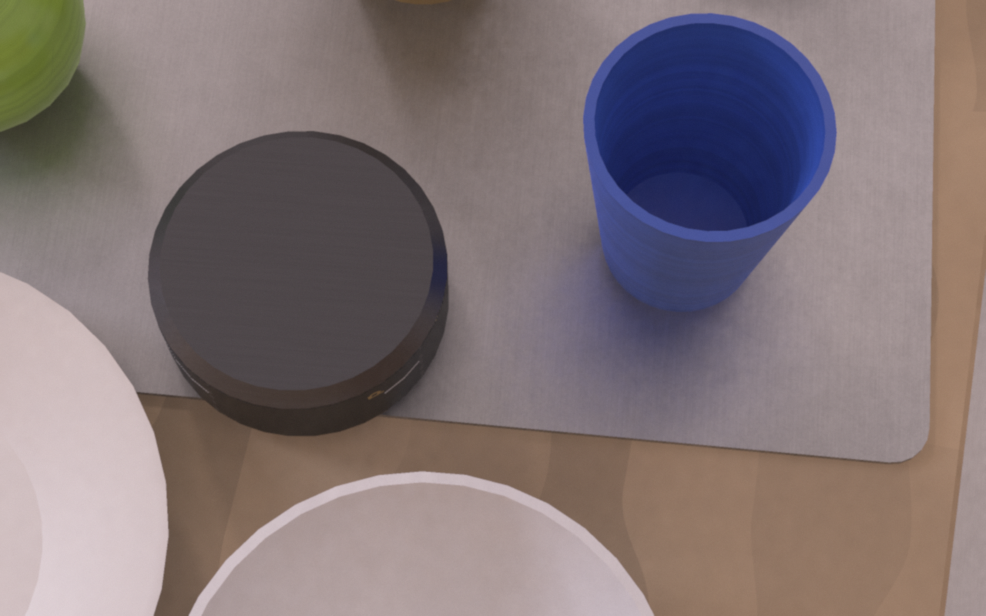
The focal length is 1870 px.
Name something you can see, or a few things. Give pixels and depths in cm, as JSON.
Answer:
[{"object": "can", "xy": [300, 282], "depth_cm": 52.6}]

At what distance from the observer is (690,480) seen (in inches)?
21.47

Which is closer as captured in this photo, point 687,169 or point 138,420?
point 138,420

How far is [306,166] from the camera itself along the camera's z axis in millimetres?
538

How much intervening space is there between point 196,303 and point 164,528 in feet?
0.206

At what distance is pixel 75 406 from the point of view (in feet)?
1.755

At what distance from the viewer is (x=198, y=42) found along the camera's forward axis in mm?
591

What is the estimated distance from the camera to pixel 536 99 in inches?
23.05

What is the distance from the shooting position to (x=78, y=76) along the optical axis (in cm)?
58.7

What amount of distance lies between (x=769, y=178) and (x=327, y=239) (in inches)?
5.07

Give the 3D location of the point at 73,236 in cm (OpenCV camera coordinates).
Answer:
(-12.7, -2.2, 56.8)

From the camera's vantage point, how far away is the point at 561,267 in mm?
566

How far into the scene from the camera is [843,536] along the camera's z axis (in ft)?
1.771

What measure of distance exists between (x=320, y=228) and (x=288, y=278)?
0.69 inches

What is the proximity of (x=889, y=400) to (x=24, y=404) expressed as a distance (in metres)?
0.252

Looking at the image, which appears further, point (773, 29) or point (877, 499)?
point (773, 29)

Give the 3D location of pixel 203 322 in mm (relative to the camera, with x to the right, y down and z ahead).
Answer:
(-80, 4, 521)
